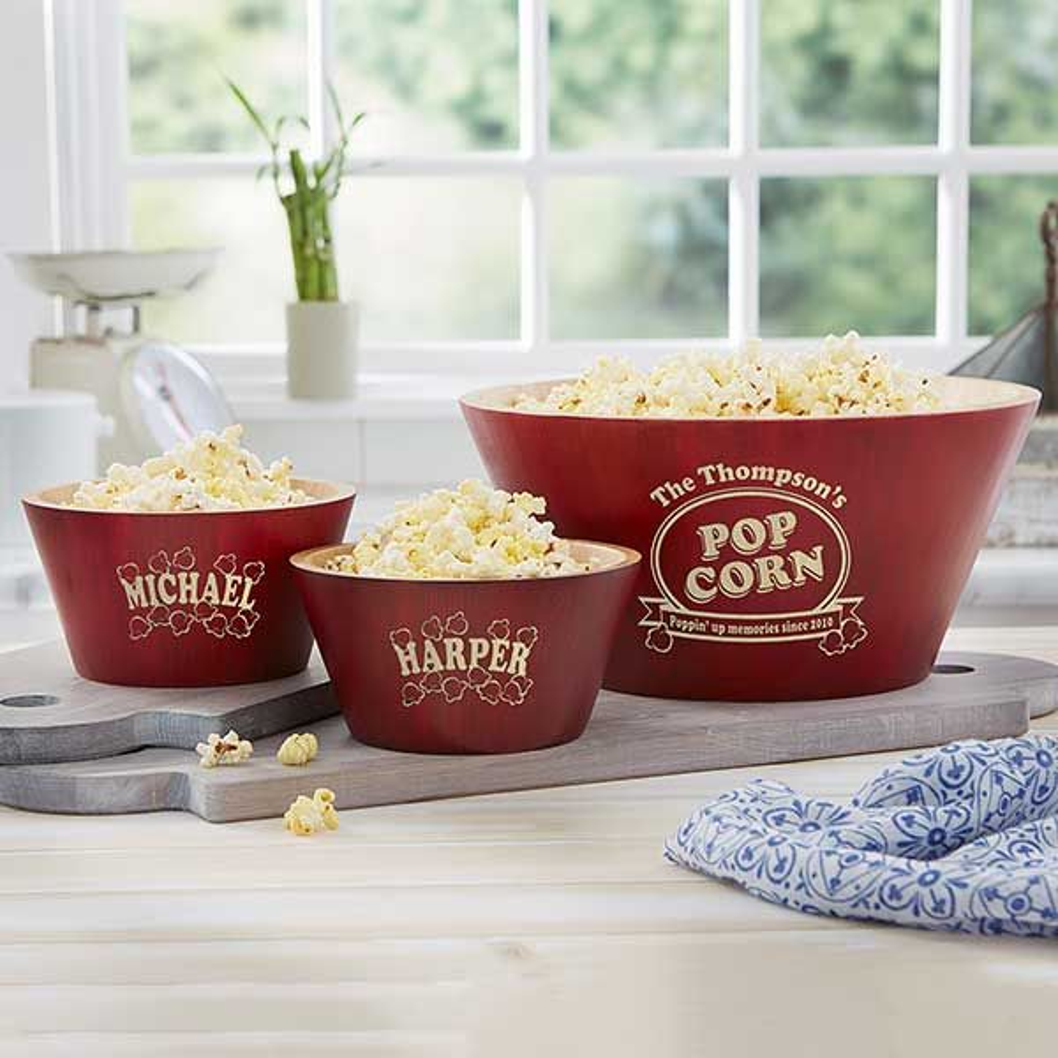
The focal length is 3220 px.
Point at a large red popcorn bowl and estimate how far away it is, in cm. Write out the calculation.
Pixel: (774, 531)
Edges: (489, 473), (976, 542)
Span in the image = sqrt((976 - 489)^2 + (542 - 473)^2) = 492 px
True span: about 26.4 cm
Depth = focal length * true span / span in the image = 3220 * 26.4 / 492 = 172.8 cm
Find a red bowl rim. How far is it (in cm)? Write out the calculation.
Pixel: (946, 381)
Edges: (464, 408), (1035, 397)
Span in the image = sqrt((1035 - 464)^2 + (408 - 397)^2) = 571 px
True span: about 31.7 cm
Depth = focal length * true span / span in the image = 3220 * 31.7 / 571 = 178.8 cm
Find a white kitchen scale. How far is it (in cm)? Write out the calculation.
Pixel: (126, 357)
Edges: (78, 253), (171, 445)
Span in the image = sqrt((171 - 78)^2 + (445 - 253)^2) = 213 px
True span: about 19.3 cm
Depth = focal length * true span / span in the image = 3220 * 19.3 / 213 = 291.8 cm
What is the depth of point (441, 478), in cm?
318.2
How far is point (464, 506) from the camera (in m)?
1.656
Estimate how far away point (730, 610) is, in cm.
173.4
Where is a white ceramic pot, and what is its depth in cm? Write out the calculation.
Pixel: (323, 350)
Edges: (320, 399), (325, 302)
Span in the image = sqrt((325 - 320)^2 + (399 - 302)^2) = 97 px
True span: about 9.6 cm
Depth = focal length * true span / span in the image = 3220 * 9.6 / 97 = 318.7 cm
